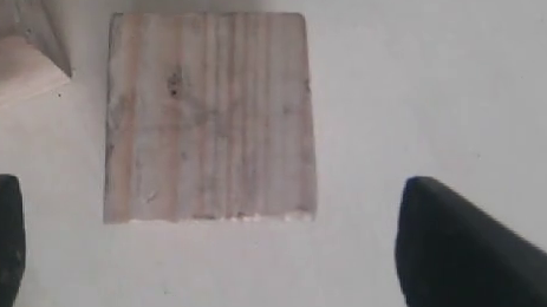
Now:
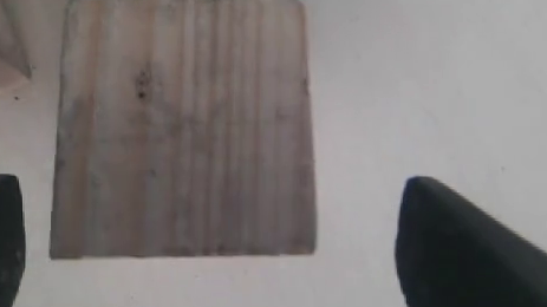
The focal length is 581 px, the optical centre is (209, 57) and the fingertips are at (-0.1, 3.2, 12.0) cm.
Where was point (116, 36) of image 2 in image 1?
[152, 44]
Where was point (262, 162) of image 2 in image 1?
[272, 146]
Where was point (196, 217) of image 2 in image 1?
[220, 190]
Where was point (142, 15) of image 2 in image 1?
[172, 27]
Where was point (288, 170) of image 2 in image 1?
[294, 152]
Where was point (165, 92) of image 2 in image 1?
[193, 90]
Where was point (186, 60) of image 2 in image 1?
[209, 64]
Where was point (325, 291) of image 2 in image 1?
[325, 254]
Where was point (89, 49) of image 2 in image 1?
[130, 54]
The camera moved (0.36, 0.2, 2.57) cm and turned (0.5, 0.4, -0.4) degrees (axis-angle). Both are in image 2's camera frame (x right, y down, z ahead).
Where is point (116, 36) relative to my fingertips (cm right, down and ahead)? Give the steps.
Same point in image 1: (152, 44)
Lens distortion: small
With the camera's turn undone = (152, 44) rotated by (-0.5, -0.4, 0.4) degrees = (148, 49)
Disparity in x = 148 − 116 = 32 px
Pixels from centre = 148 − 209 = -61 px
Depth = (focal length × move right − pixels from centre × move ahead) / disparity = (581 × 0.36 − (-61) × 2.57) / 32 = (209.16 − (-156.77)) / 32 = 365.93 / 32 = 11.4 cm
Right of the camera = (x − centre x) × depth / focal length = (116 − 209) × 11.4 / 581 = -1.8 cm
Down from the camera = (y − centre y) × depth / focal length = (36 − 57) × 11.4 / 581 = -0.4 cm
Offset = (right, down, depth) − fingertips = (-1.8, -0.4, 11.4) − (-0.1, 3.2, 12.0) = (-1.7, -3.6, -0.6) cm
Is that point where the fingertips would close? no
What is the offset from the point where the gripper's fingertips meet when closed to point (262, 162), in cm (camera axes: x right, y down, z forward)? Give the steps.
Same point in image 1: (272, 146)
Lens distortion: small, but the parallax is too slight for a reliable depth
Depth by eye ≈ 10.6 cm
Right of the camera = (x − centre x) × depth / focal length = (262 − 209) × 10.6 / 581 = 1.0 cm
Down from the camera = (y − centre y) × depth / focal length = (162 − 57) × 10.6 / 581 = 1.9 cm
Offset = (right, down, depth) − fingertips = (1.0, 1.9, 10.6) − (-0.1, 3.2, 12.0) = (1.1, -1.3, -1.4) cm
Is that point where the fingertips would close? maybe
